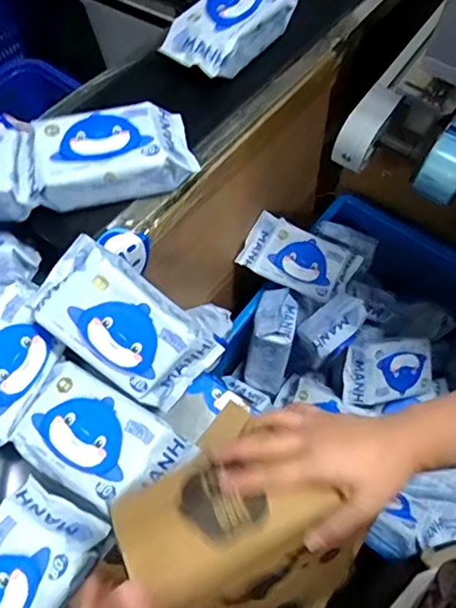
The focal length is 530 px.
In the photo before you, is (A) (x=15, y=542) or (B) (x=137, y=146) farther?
(B) (x=137, y=146)

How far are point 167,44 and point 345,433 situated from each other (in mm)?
609

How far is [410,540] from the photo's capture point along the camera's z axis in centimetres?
89.4

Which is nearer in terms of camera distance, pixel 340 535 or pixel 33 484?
pixel 340 535

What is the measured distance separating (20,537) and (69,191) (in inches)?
15.02

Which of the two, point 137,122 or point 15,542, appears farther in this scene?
point 137,122

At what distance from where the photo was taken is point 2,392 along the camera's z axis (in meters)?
0.60

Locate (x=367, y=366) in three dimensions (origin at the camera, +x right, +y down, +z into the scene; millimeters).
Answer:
(249, 110, 963)

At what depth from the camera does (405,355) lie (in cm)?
100.3

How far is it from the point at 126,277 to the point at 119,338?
70 millimetres

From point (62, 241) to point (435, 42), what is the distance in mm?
511

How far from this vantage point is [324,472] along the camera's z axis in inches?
17.26

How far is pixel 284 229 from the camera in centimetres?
95.2

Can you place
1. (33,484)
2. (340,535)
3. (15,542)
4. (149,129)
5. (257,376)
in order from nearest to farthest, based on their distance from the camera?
(340,535)
(15,542)
(33,484)
(149,129)
(257,376)

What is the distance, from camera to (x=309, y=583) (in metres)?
0.50

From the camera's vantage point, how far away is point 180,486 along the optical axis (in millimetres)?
462

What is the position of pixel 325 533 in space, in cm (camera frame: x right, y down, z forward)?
(7.8, 18.1, 43.6)

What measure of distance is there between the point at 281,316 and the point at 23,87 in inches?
38.71

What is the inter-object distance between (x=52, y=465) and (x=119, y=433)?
78 millimetres

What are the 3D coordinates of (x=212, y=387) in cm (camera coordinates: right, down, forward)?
(-2.0, 10.6, 69.4)

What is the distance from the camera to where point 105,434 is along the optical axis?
1.942ft

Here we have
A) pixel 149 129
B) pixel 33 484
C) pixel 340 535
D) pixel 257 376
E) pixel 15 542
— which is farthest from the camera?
pixel 257 376

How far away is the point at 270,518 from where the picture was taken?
1.441 ft
